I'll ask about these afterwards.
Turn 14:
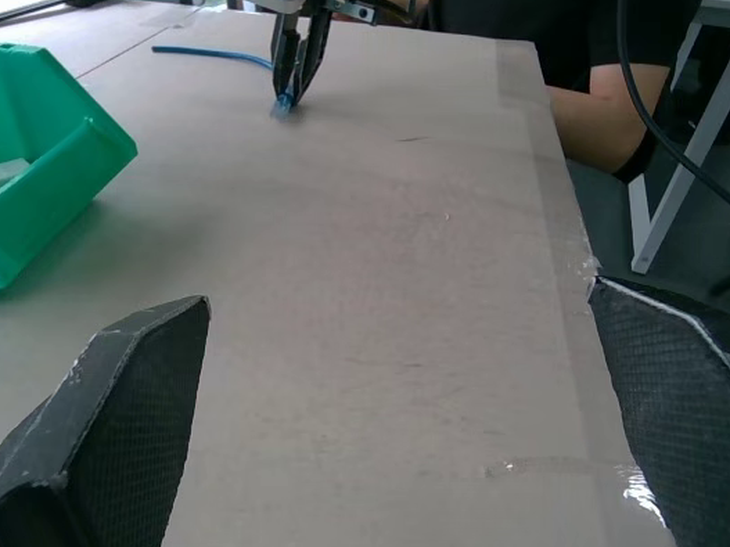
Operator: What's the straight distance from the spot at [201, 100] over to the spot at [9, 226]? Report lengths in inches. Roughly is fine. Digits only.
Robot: 9
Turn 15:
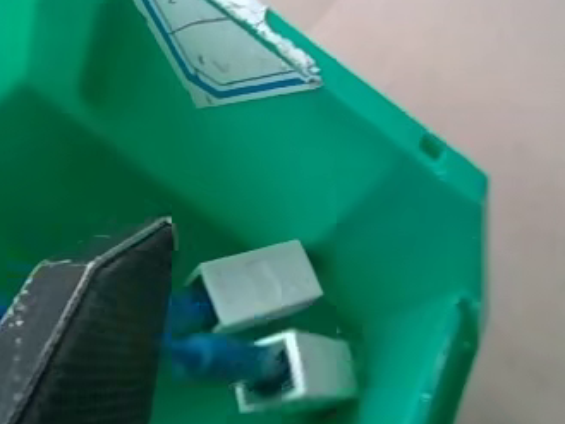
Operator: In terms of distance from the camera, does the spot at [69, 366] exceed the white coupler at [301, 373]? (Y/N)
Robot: N
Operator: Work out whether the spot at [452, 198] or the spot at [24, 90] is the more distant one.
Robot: spot at [24, 90]
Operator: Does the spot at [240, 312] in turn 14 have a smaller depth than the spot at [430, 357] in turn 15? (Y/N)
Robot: N
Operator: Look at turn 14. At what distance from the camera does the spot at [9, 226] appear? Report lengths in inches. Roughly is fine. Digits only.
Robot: 9
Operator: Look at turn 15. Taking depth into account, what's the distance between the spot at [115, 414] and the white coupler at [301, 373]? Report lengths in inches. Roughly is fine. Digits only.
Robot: 5
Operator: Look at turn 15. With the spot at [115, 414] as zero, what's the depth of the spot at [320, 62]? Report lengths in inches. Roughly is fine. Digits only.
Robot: 4
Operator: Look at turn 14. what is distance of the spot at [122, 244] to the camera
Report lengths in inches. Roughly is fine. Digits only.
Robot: 11
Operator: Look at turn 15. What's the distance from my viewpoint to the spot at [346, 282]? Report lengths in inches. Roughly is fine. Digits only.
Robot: 9
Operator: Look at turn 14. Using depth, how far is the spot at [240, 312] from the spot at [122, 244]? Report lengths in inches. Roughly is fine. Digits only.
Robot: 3
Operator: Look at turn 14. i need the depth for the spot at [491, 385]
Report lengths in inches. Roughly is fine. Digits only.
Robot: 8
